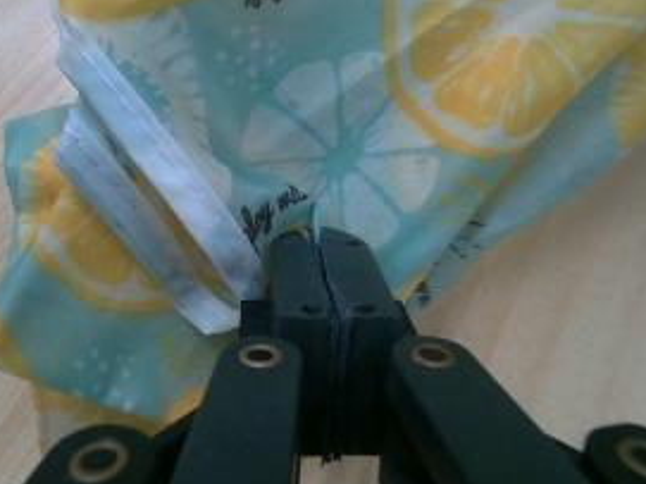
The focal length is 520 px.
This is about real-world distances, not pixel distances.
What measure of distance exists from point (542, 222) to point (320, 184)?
0.245 feet

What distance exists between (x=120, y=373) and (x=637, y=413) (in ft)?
0.396

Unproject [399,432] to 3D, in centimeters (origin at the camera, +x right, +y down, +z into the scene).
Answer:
(1.1, 2.7, 7.6)

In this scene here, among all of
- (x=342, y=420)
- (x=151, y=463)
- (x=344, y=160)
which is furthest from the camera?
(x=344, y=160)

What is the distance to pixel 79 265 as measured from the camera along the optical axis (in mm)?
95

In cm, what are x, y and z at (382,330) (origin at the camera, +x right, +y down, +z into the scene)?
(0.9, 1.4, 8.2)

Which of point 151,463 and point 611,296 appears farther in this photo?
point 611,296

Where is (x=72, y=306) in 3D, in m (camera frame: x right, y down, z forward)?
(-0.049, 0.013, 0.096)

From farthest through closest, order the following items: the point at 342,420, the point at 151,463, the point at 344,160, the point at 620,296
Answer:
1. the point at 620,296
2. the point at 344,160
3. the point at 342,420
4. the point at 151,463

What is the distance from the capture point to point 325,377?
8.2 centimetres

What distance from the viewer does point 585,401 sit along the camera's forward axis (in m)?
0.134

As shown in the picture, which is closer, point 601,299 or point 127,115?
point 127,115

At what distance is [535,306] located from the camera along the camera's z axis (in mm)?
147

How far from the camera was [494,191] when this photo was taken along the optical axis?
152mm

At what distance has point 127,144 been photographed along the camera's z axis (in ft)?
0.286

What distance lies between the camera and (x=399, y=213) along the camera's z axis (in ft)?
0.411

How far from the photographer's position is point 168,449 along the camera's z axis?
0.063 meters

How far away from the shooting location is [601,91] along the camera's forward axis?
15.7 cm

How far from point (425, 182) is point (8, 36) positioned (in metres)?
0.208

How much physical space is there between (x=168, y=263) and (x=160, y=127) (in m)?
0.027

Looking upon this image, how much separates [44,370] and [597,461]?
0.088 meters

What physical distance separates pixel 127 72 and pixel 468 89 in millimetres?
93

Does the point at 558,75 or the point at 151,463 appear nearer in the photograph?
the point at 151,463
